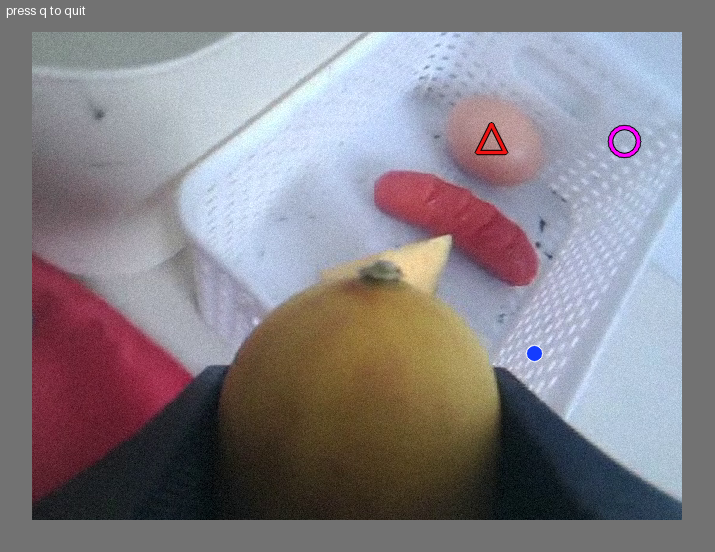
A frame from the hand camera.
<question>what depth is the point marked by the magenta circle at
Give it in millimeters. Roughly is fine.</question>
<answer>302</answer>
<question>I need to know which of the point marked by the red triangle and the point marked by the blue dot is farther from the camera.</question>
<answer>point marked by the red triangle</answer>
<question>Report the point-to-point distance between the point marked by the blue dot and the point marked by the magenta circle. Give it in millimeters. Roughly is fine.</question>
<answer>129</answer>
